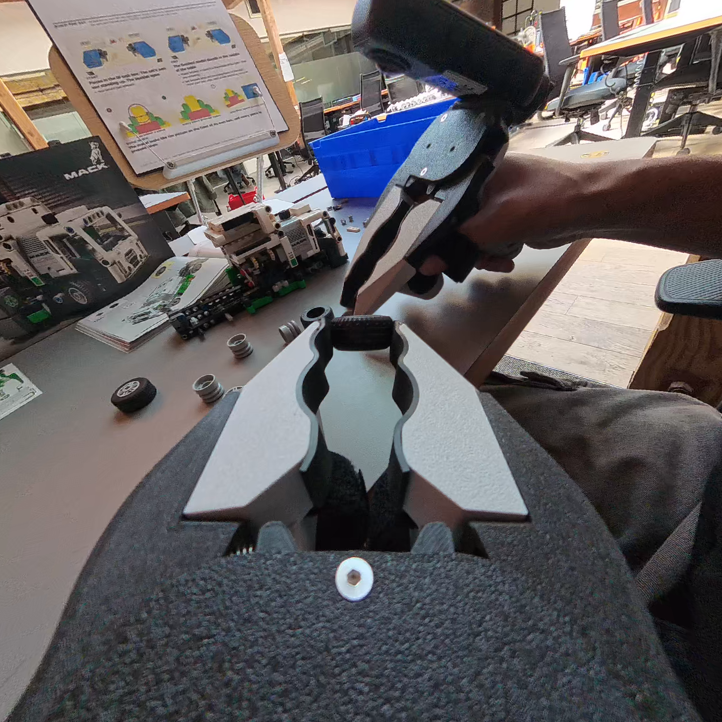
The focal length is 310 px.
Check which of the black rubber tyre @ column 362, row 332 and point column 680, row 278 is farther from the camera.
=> point column 680, row 278
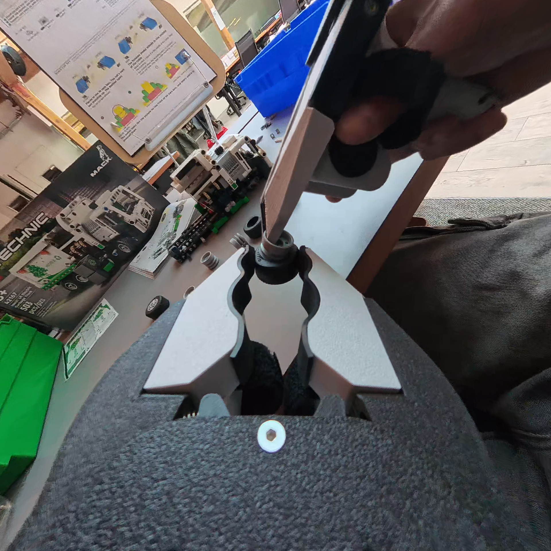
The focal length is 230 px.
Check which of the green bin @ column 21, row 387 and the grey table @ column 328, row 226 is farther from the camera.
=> green bin
